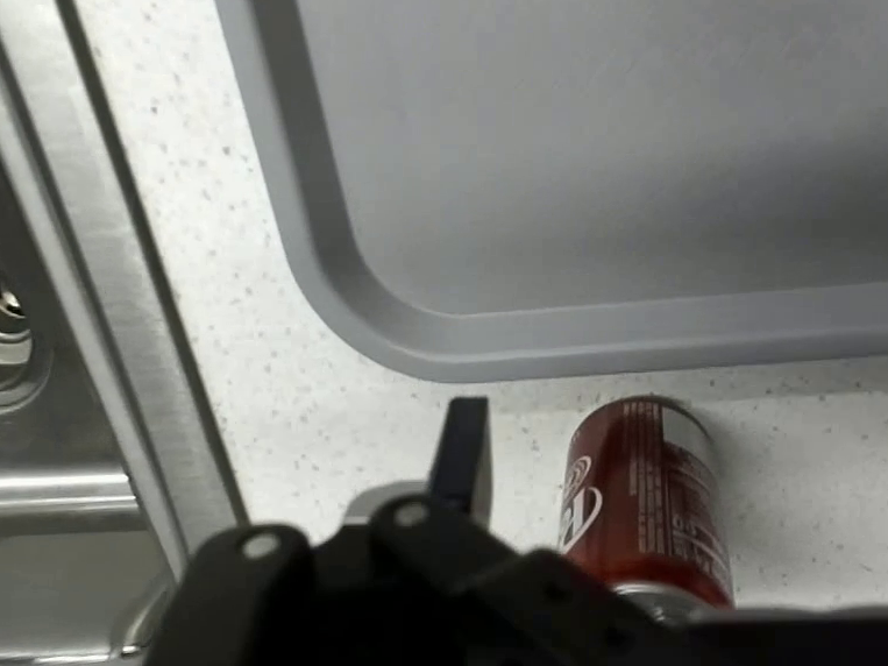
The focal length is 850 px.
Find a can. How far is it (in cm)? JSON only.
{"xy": [637, 524], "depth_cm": 25.4}
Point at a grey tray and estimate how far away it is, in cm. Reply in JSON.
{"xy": [658, 143], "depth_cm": 28.0}
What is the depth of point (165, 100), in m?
0.291
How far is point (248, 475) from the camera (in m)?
0.360
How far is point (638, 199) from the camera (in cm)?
28.9
